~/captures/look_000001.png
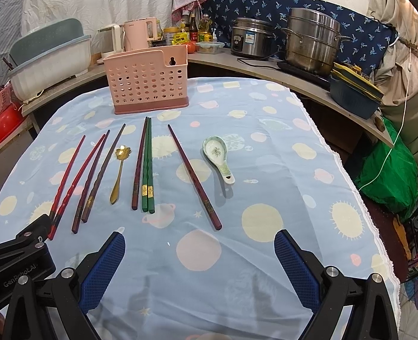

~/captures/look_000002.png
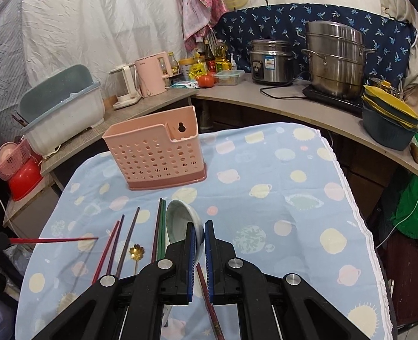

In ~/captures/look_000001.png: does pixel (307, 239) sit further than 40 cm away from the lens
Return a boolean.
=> false
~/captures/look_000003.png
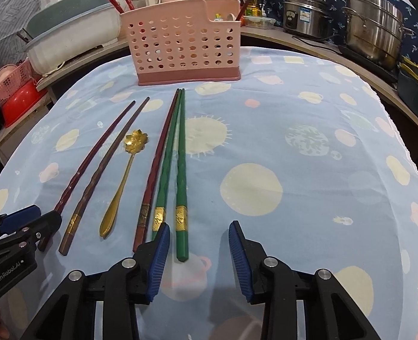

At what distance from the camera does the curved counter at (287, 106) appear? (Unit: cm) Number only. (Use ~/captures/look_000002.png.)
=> 63.2
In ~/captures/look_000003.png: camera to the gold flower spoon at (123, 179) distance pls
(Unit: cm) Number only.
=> 16.1
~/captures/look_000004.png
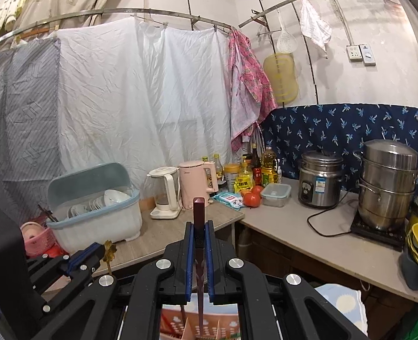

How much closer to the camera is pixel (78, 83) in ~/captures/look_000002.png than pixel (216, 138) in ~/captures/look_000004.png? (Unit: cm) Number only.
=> 50.9
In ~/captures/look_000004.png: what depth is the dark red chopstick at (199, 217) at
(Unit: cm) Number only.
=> 10.9
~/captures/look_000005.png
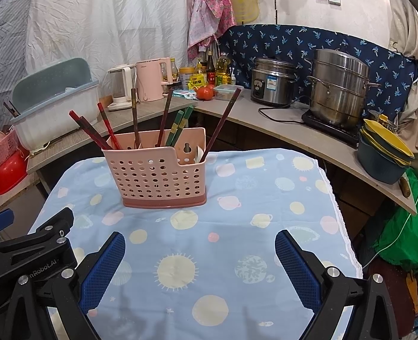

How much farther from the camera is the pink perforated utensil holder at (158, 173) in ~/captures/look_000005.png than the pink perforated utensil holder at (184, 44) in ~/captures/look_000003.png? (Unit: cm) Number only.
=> 8.4
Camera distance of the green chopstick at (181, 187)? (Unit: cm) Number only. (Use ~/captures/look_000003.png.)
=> 14.9
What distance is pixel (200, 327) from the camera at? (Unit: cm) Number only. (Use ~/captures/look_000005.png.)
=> 18.5
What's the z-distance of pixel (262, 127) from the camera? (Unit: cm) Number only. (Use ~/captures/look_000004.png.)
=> 135.2
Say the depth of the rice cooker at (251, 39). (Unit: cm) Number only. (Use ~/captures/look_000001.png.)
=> 83.4
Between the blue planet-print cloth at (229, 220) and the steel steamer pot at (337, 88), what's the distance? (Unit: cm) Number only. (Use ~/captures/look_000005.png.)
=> 66.5
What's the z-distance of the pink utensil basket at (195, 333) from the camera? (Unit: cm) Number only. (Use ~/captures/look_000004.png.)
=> 29.0
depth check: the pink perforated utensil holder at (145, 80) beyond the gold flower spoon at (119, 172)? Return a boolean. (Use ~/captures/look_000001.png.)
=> true
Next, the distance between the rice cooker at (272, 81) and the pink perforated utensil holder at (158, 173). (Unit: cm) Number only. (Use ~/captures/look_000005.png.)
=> 81.0
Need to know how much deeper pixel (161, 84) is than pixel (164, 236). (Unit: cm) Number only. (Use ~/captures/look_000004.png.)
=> 23.9
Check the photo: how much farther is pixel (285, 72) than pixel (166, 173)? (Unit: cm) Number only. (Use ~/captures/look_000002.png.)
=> 45.3
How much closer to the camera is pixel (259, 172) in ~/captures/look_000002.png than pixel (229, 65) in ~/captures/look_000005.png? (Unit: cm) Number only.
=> 69.9
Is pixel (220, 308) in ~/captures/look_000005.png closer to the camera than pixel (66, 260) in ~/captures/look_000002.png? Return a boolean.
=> true
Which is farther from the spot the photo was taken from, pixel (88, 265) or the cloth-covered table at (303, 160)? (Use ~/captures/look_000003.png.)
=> cloth-covered table at (303, 160)
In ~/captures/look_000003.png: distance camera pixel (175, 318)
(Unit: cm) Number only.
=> 8.6
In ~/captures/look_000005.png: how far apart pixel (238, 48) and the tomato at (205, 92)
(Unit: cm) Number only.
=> 58.3
